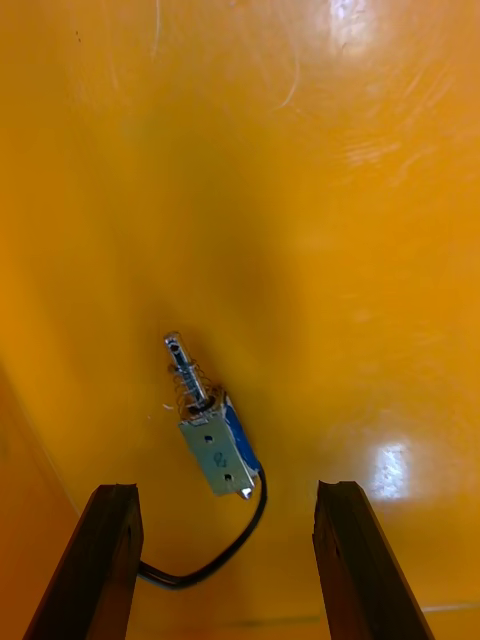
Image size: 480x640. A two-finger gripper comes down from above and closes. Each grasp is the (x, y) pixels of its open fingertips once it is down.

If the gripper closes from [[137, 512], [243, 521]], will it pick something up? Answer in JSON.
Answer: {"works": false, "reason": "misses"}

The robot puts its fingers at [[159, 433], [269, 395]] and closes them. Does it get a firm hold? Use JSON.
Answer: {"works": true}

